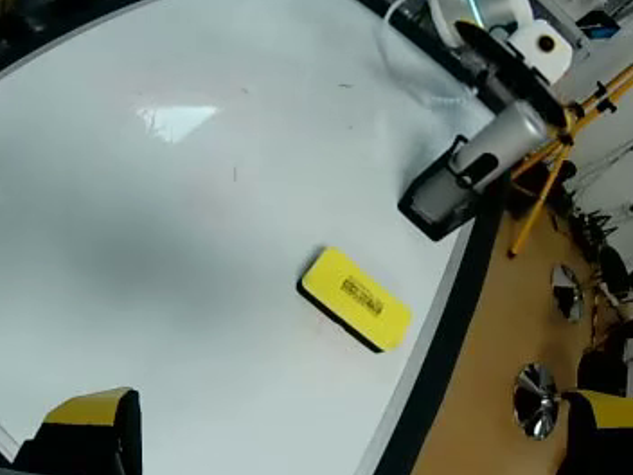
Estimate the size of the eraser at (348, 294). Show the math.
Real span ≈ 11.7 cm
Endpoints: (310, 263), (404, 341)
Apparent span = √((404 - 310)² + (341 - 263)²) = 122 px
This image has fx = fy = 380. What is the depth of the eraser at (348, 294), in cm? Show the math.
Distance from the camera = focal length · real span / apparent span = 380 · 11.7 / 122 = 36.4 cm
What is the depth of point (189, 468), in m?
0.23
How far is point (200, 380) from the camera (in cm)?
27.0
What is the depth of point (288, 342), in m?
0.32
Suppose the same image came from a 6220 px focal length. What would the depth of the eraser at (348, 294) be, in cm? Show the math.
Distance from the camera = focal length · real span / apparent span = 6220 · 11.7 / 122 = 596.5 cm
